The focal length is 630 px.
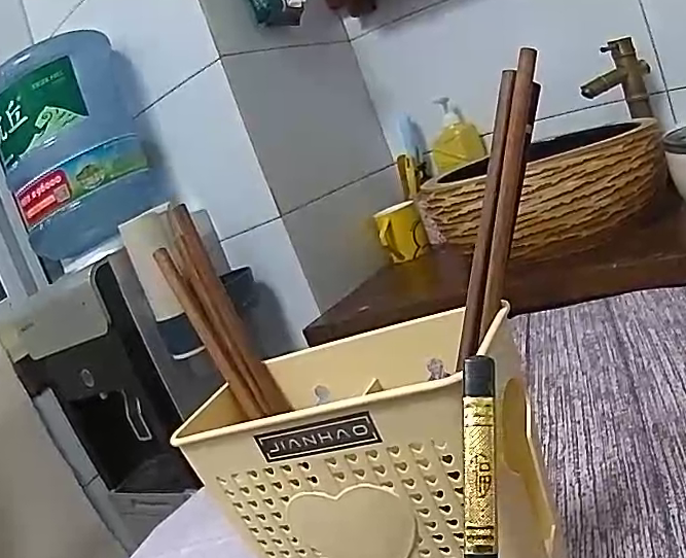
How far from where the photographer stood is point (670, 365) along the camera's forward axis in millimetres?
444

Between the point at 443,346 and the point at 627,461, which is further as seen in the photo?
the point at 627,461

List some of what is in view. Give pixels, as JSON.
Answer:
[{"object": "water dispenser", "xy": [74, 150]}, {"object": "gold band", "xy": [480, 459]}]

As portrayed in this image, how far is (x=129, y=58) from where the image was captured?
3.685 ft

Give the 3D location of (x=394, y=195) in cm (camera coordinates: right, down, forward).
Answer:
(10.4, -17.9, 134.4)

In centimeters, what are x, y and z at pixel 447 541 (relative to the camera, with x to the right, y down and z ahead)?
(3.8, 9.9, 22.3)

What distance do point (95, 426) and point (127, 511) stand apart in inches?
7.38

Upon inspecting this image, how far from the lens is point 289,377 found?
12.17 inches

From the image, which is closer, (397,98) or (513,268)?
(513,268)

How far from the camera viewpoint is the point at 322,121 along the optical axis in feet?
3.953

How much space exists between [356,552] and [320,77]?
111.1 cm

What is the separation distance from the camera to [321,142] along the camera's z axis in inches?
47.05

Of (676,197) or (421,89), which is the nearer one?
(676,197)

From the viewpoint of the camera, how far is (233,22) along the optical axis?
1059mm

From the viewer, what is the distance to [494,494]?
0.395ft

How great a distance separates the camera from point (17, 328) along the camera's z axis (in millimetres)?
1107

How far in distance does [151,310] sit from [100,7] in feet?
2.090

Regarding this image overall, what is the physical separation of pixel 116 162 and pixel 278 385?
856 mm
